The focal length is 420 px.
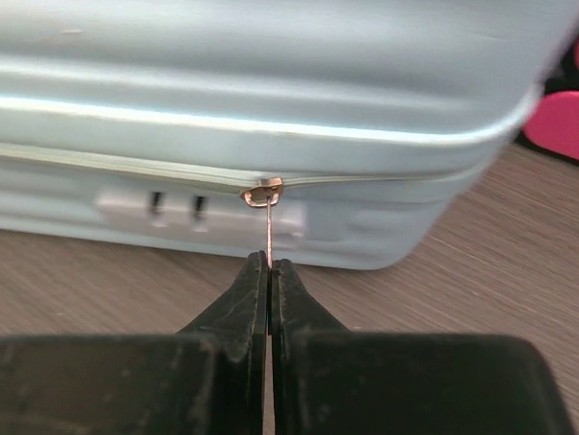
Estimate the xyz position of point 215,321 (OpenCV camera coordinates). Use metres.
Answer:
(-0.016, 0.022, 0.087)

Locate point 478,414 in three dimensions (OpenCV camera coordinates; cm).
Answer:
(1.4, 1.5, 3.1)

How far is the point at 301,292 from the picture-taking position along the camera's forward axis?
10.7 cm

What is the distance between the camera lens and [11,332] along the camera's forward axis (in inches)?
8.71

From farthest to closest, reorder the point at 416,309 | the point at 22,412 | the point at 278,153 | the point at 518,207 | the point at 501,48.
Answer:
the point at 518,207 → the point at 416,309 → the point at 278,153 → the point at 501,48 → the point at 22,412

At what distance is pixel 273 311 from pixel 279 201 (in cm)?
8.0

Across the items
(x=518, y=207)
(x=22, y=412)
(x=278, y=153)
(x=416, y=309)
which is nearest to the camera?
(x=22, y=412)

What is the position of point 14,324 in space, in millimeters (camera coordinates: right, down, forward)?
(-153, 59, 224)

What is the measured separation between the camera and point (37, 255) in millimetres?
246

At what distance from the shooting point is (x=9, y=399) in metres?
0.031

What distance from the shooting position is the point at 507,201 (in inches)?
11.53

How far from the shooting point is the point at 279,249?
0.675ft

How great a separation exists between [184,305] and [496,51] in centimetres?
19.6

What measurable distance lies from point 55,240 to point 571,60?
13.34 inches

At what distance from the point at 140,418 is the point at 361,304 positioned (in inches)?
8.83

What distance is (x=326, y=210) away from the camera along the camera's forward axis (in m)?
0.178

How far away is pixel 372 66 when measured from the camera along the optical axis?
11.7cm

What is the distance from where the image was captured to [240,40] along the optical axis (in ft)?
0.372

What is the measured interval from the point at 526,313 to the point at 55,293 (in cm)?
27.8

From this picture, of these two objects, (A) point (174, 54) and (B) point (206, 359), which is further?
(A) point (174, 54)

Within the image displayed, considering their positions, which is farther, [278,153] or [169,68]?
[278,153]
